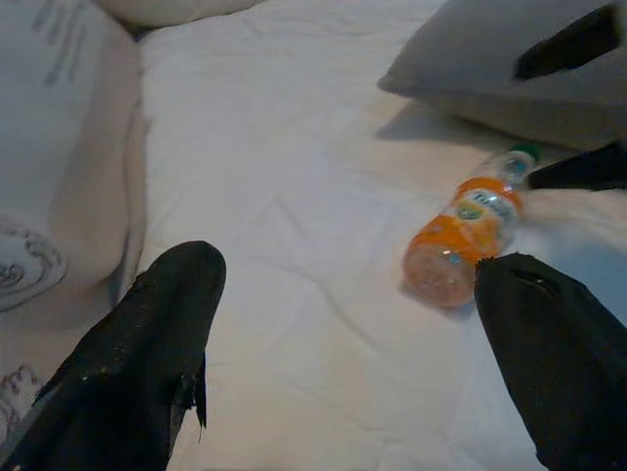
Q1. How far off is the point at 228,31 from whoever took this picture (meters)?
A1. Maybe 0.837 m.

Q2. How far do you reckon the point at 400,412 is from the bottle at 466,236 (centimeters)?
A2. I'd say 12.1 cm.

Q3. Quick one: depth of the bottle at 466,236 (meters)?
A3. It's roughly 0.265 m from the lens.

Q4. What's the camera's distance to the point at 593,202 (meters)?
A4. I'd estimate 0.345 m.

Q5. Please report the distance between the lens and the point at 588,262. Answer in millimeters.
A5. It's 305 mm away.

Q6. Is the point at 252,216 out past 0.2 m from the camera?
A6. Yep.

